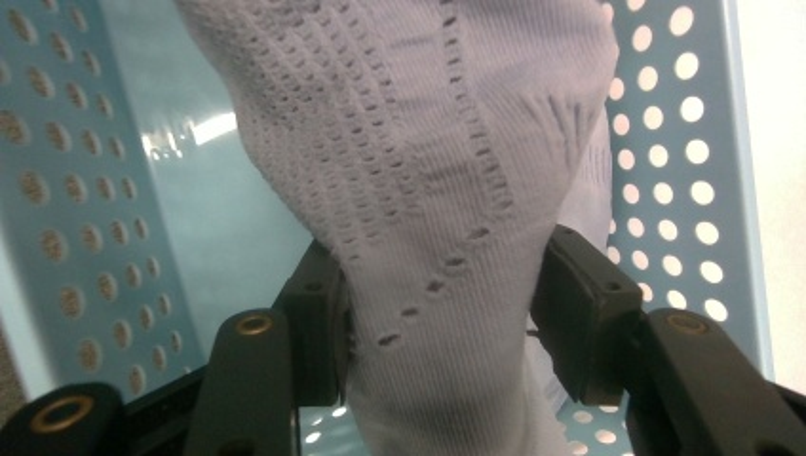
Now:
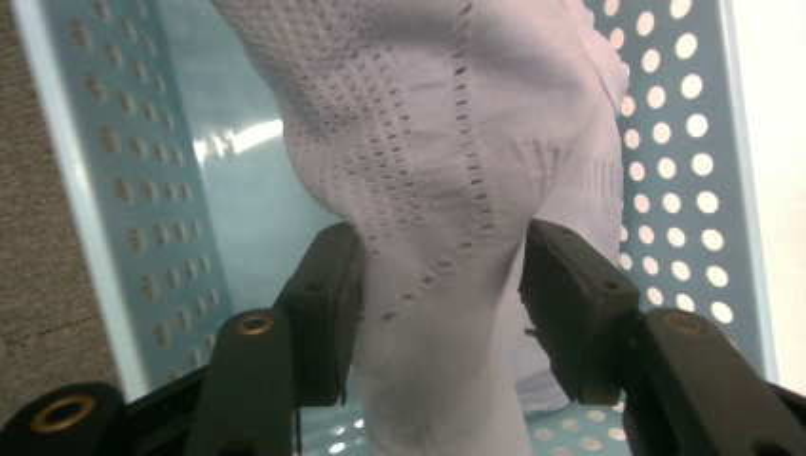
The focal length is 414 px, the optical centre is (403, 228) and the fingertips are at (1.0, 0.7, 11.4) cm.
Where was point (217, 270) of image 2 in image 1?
[171, 274]
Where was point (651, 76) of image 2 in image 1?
[641, 56]
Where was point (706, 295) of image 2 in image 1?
[699, 292]
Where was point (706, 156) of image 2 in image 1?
[701, 143]
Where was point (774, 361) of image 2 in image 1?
[770, 360]
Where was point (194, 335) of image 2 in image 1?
[138, 349]
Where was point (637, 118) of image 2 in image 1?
[627, 102]
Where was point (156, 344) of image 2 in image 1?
[83, 365]
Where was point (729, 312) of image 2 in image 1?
[723, 310]
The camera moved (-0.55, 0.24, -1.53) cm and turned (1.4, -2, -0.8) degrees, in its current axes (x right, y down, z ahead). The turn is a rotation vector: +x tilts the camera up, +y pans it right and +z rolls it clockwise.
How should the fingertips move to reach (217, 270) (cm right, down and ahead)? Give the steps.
Match in image 1: (171, 274)
Lens distortion: small
Corrected for the turn = (171, 274) rotated by (-1.4, 2, 0.8) degrees = (188, 280)
Disparity in x = 188 - 217 = -29 px
Pixels from centre = 188 - 403 = -215 px
Depth = (focal length * move right - pixels from centre * move ahead) / disparity = (414 * (-0.55) - (-215) * (-1.53)) / (-29) = (-227.7 - 328.95) / (-29) = -556.65 / (-29) = 19.2 cm
Right of the camera = (x - centre x) * depth / focal length = (217 - 403) * 19.2 / 414 = -8.6 cm
Down from the camera = (y - centre y) * depth / focal length = (270 - 228) * 19.2 / 414 = 1.9 cm
From the fingertips = (right, down, depth) - fingertips = (-8.6, 1.9, 19.2) - (1.0, 0.7, 11.4) = (-9.6, 1.2, 7.8) cm
Would the fingertips close on that exact spot? no
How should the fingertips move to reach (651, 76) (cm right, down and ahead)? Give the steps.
Match in image 1: (641, 56)
Lens distortion: small
Corrected for the turn = (641, 56) rotated by (-1.4, 2, 0.8) degrees = (661, 68)
Disparity in x = 661 - 651 = 10 px
Pixels from centre = 661 - 403 = 258 px
Depth = (focal length * move right - pixels from centre * move ahead) / disparity = (414 * (-0.55) - 258 * (-1.53)) / 10 = (-227.7 - (-394.74)) / 10 = 167.04 / 10 = 16.7 cm
Right of the camera = (x - centre x) * depth / focal length = (651 - 403) * 16.7 / 414 = 10.0 cm
Down from the camera = (y - centre y) * depth / focal length = (76 - 228) * 16.7 / 414 = -6.1 cm
From the fingertips = (right, down, depth) - fingertips = (10.0, -6.1, 16.7) - (1.0, 0.7, 11.4) = (9.0, -6.8, 5.3) cm
Would the fingertips close on that exact spot? no
